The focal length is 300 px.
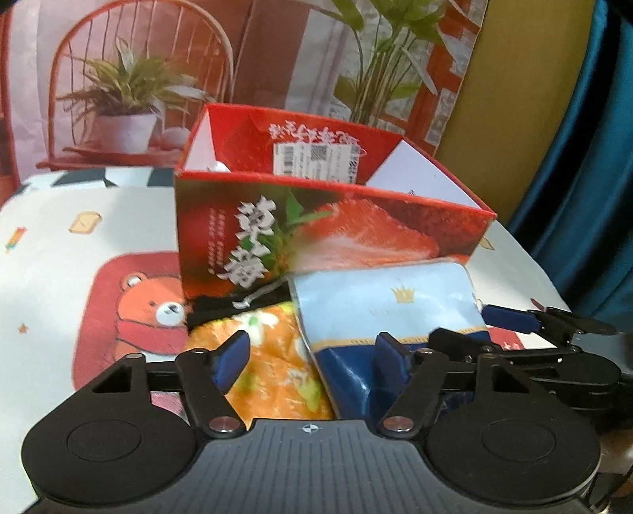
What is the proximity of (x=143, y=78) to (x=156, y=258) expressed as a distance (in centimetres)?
38.8

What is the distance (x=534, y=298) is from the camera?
389 millimetres

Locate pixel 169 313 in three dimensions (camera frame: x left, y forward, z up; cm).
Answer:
(12.4, 23.1, -4.4)

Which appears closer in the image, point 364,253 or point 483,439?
point 483,439

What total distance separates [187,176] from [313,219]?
94 mm

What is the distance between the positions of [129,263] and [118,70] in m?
0.41

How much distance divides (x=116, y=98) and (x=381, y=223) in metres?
0.54

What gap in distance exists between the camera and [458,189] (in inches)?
11.97

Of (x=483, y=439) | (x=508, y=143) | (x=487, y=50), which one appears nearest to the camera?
(x=483, y=439)

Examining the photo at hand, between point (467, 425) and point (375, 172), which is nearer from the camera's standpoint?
point (467, 425)

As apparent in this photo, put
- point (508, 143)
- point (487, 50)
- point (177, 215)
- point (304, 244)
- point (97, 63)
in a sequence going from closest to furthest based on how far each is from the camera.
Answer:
point (177, 215) → point (304, 244) → point (97, 63) → point (487, 50) → point (508, 143)

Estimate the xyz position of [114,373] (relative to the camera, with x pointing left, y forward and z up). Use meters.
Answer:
(0.063, 0.073, -0.035)

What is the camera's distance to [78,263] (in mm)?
239

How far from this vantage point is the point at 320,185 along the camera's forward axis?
19.8 centimetres

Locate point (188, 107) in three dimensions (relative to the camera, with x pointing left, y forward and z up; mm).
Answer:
(237, 470, 295)

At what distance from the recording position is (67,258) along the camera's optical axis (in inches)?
9.35

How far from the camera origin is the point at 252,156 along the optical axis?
0.38 meters

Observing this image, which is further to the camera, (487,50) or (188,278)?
(487,50)

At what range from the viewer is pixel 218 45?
0.40m

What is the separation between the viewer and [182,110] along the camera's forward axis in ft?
1.54

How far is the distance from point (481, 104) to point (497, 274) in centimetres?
42.4

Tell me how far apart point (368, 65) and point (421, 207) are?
0.44 metres

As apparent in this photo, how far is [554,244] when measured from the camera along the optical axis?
1.695 feet
